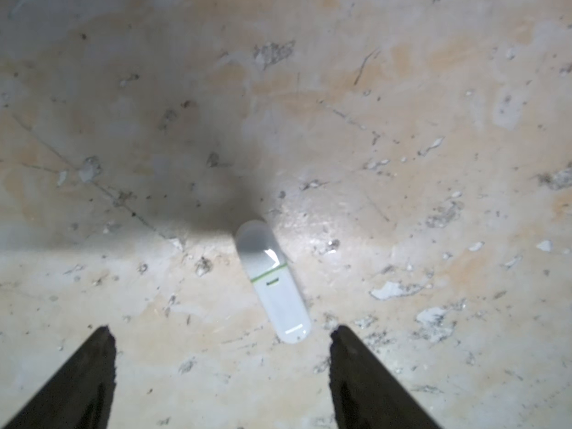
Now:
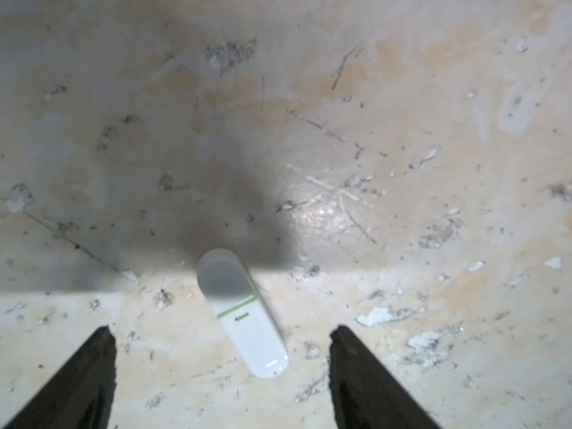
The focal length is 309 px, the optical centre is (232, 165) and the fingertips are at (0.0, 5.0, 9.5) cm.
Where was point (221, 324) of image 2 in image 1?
[253, 289]
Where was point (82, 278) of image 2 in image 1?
[134, 243]
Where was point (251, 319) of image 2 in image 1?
[280, 285]
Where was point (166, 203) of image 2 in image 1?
[212, 177]
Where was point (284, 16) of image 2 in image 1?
[318, 23]
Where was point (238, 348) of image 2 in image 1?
[267, 312]
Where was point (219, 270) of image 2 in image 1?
[253, 241]
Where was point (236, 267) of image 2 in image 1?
[267, 238]
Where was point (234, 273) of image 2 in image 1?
[266, 245]
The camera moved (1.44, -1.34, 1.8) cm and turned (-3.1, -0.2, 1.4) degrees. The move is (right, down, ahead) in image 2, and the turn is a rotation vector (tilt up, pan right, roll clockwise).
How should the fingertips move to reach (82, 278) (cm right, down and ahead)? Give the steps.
Match in image 1: (134, 243)
Lens distortion: small
Corrected for the turn = (134, 243) rotated by (3.1, 0.2, -1.4) degrees = (138, 228)
Parallax in x = 138 - 82 = 56 px
Pixels from centre = 138 - 232 = -94 px
Depth = (focal length * move right - pixels from centre * move ahead) / parallax = (309 * 1.44 - (-94) * 1.8) / 56 = (444.96 - (-169.2)) / 56 = 614.16 / 56 = 11.0 cm
Right of the camera ≈ -5.3 cm
Down from the camera ≈ 3.8 cm
Offset = (right, down, depth) - fingertips = (-5.3, 3.8, 11.0) - (0.0, 5.0, 9.5) = (-5.3, -1.2, 1.5) cm
Between the fingers? no
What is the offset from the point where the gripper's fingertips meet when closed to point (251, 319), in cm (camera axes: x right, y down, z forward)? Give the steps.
Match in image 1: (280, 285)
Lens distortion: small
Corrected for the turn = (280, 285) rotated by (3.1, 0.2, -1.4) degrees = (283, 265)
Parallax in y = 265 - 319 = -54 px
Pixels from centre = 265 - 165 = 100 px
Depth = (focal length * move down - pixels from centre * move ahead) / parallax = (309 * (-1.34) - 100 * 1.8) / (-54) = (-414.06 - 180) / (-54) = -594.06 / (-54) = 11.0 cm
Right of the camera ≈ 0.7 cm
Down from the camera ≈ 5.1 cm
Offset = (right, down, depth) - fingertips = (0.7, 5.1, 11.0) - (0.0, 5.0, 9.5) = (0.7, 0.1, 1.5) cm
Between the fingers? maybe
